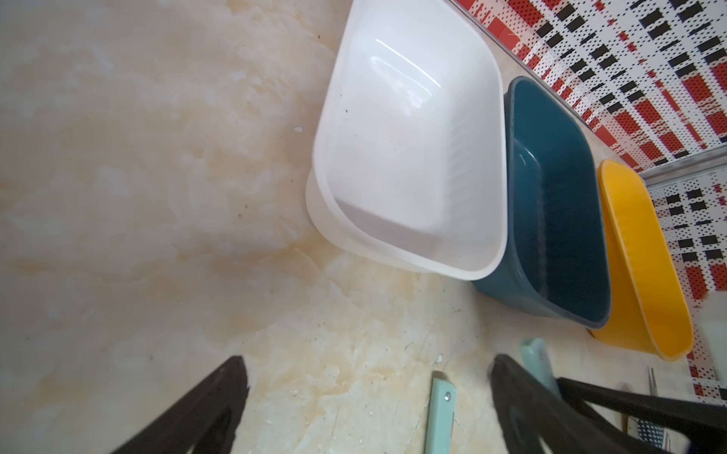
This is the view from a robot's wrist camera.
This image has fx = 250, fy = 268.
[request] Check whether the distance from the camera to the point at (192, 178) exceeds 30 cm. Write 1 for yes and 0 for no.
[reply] 0
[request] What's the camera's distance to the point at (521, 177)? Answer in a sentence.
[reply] It's roughly 35.4 cm from the lens.
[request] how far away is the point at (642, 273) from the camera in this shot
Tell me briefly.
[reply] 37.7 cm.
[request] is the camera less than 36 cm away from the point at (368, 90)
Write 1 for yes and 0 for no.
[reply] 1
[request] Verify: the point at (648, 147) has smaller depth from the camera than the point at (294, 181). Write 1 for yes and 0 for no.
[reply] 0
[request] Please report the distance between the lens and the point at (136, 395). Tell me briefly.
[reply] About 13.3 cm from the camera.
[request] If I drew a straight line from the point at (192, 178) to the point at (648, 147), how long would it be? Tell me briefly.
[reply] Roughly 91.5 cm in a straight line.
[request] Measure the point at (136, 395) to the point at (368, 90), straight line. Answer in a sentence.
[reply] I'd say 27.2 cm.
